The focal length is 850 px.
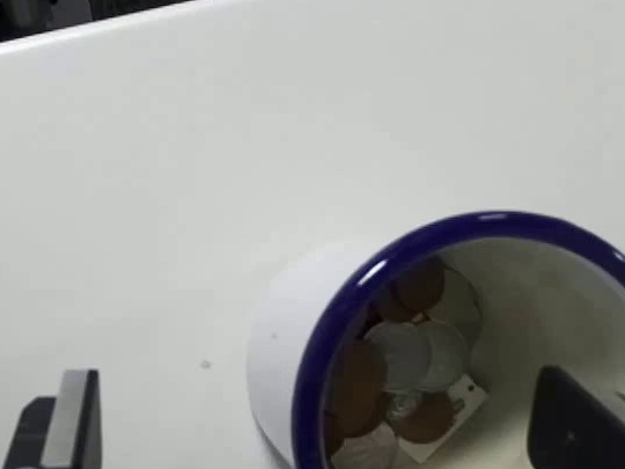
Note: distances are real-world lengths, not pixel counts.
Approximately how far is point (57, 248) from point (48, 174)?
22 millimetres

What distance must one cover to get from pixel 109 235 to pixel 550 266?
0.120 m

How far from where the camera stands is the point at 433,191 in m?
0.277

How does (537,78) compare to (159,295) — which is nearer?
(159,295)

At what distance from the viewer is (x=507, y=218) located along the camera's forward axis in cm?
19.2

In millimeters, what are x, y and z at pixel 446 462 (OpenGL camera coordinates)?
(42, -73, -275)

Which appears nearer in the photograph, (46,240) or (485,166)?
(46,240)

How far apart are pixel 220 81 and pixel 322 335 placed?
101mm

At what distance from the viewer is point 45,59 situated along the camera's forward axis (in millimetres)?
237

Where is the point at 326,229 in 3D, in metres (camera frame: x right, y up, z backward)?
(0.004, 0.001, -0.264)

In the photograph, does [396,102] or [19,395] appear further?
[396,102]

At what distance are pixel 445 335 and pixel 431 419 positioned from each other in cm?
2.8

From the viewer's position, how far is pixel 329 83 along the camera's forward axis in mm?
265

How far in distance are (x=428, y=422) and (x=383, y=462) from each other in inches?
0.76

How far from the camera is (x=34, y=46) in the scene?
0.776ft

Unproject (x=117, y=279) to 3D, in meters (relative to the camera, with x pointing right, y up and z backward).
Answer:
(-0.058, -0.013, -0.244)

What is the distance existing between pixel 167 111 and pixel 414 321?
0.099 metres

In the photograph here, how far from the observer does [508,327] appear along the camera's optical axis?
10.21 inches

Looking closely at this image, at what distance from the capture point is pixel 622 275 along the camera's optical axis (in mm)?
195

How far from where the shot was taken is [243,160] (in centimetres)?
25.7

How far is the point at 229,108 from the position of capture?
256 mm
